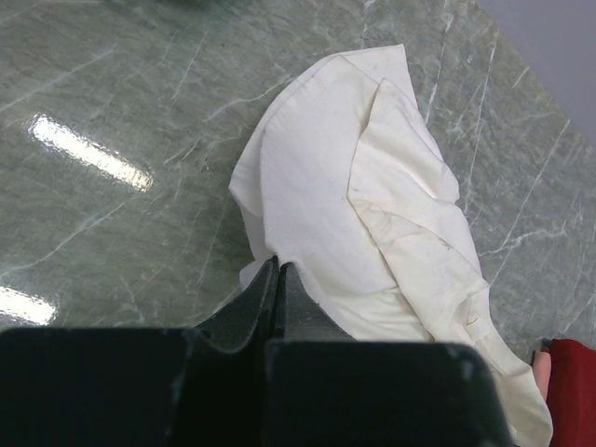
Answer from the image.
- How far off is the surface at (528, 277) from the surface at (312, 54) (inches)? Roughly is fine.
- 20 in
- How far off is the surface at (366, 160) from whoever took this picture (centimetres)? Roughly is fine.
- 41 cm
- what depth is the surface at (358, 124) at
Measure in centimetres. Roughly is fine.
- 42 cm
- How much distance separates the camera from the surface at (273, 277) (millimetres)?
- 123 mm
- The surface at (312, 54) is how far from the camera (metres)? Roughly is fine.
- 0.40 m
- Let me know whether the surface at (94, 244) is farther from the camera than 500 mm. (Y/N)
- N
